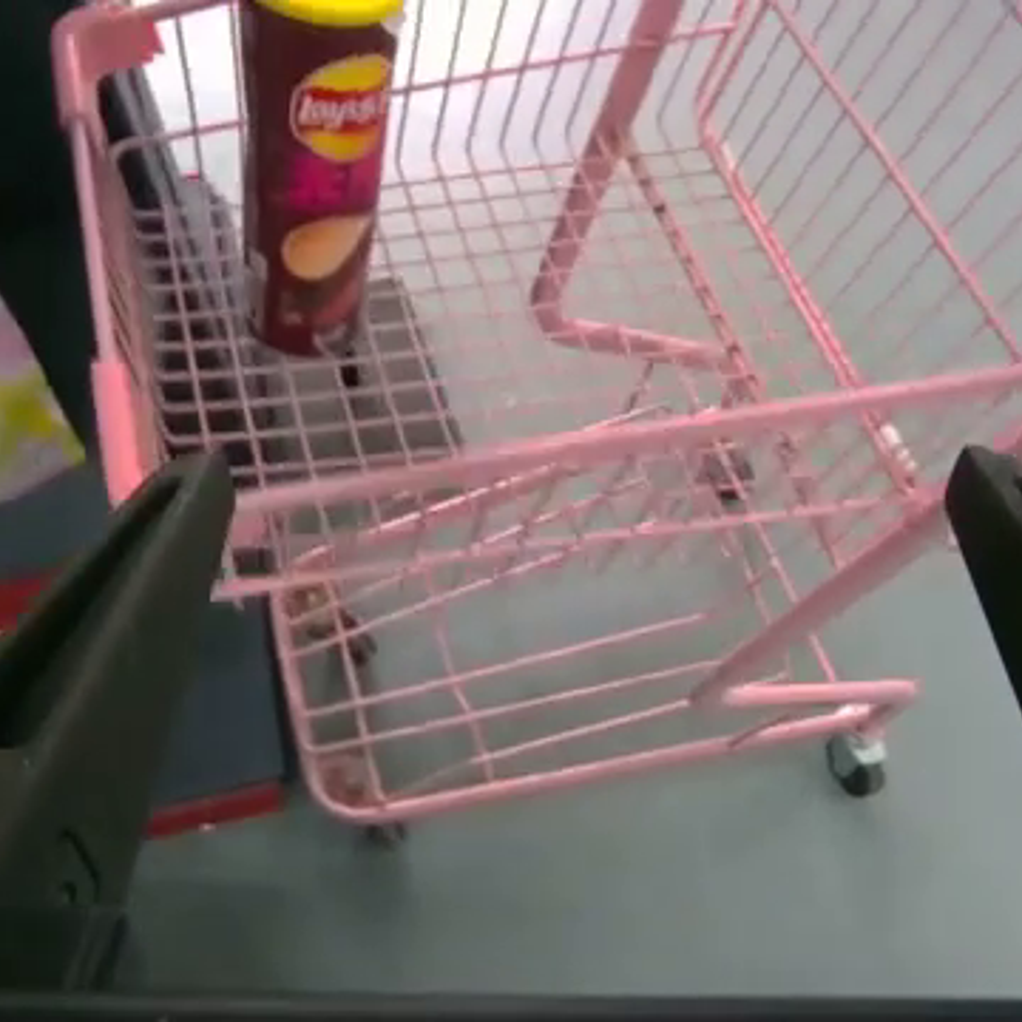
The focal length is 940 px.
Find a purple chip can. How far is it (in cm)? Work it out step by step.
Location: (313, 157)
Endpoints: (248, 177), (378, 177)
Span in the image = 378 - 248 = 130 px
Real span ~ 5.8 cm
Depth = focal length * real span / span in the image = 940 * 5.8 / 130 = 41.9 cm
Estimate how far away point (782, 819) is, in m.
1.033
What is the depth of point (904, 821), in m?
1.048
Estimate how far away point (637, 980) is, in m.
0.935
